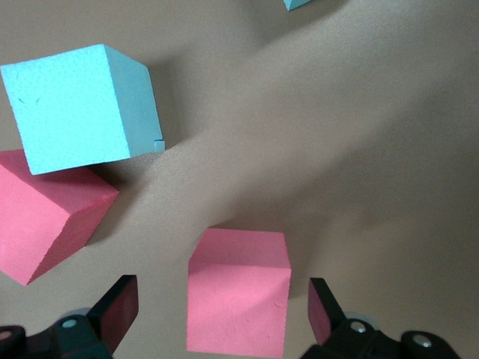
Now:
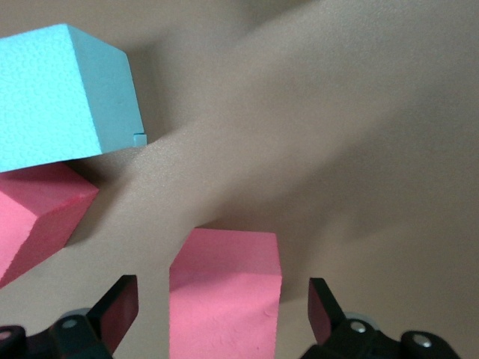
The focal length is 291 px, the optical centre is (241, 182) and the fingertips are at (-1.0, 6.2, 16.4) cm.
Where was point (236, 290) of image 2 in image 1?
[249, 282]
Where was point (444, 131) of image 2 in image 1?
[439, 138]
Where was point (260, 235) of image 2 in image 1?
[269, 235]
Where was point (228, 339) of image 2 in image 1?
[241, 328]
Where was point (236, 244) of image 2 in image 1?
[247, 243]
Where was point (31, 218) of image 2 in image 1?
[64, 216]
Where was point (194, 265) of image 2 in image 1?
[209, 261]
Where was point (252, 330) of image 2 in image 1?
[264, 319]
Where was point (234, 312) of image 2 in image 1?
[247, 303]
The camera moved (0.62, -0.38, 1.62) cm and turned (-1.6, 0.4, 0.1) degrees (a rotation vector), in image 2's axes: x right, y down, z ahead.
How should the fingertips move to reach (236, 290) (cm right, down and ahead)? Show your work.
Match in image 1: (249, 282)
Lens distortion: small
Corrected for the turn = (249, 282) rotated by (1.6, -0.4, -0.1) degrees = (247, 273)
Disparity in y = 273 − 290 = -17 px
Pixels from centre = 273 − 182 = 91 px
Depth = (focal length × move down − pixels from centre × move ahead) / disparity = (291 × (-0.38) − 91 × 1.62) / (-17) = (-110.58 − 147.42) / (-17) = -258 / (-17) = 15.2 cm
Right of the camera = (x − centre x) × depth / focal length = (236 − 241) × 15.2 / 291 = -0.3 cm
Down from the camera = (y − centre y) × depth / focal length = (290 − 182) × 15.2 / 291 = 5.6 cm
From the fingertips = (right, down, depth) − fingertips = (-0.3, 5.6, 15.2) − (-1.0, 6.2, 16.4) = (0.7, -0.6, -1.2) cm
Would closing now pinch that exact spot? yes
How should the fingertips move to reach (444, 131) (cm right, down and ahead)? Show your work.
Match in image 1: (439, 138)
Lens distortion: small
Corrected for the turn = (439, 138) rotated by (1.6, -0.4, -0.1) degrees = (437, 130)
Disparity in x = 437 − 444 = -7 px, too small to triangulate
Depth by eye ≈ 18.6 cm
Right of the camera = (x − centre x) × depth / focal length = (444 − 241) × 18.6 / 291 = 13.0 cm
Down from the camera = (y − centre y) × depth / focal length = (131 − 182) × 18.6 / 291 = -3.3 cm
From the fingertips = (right, down, depth) − fingertips = (13.0, -3.3, 18.6) − (-1.0, 6.2, 16.4) = (14.0, -9.5, 2.2) cm
Would closing now pinch that exact spot? no
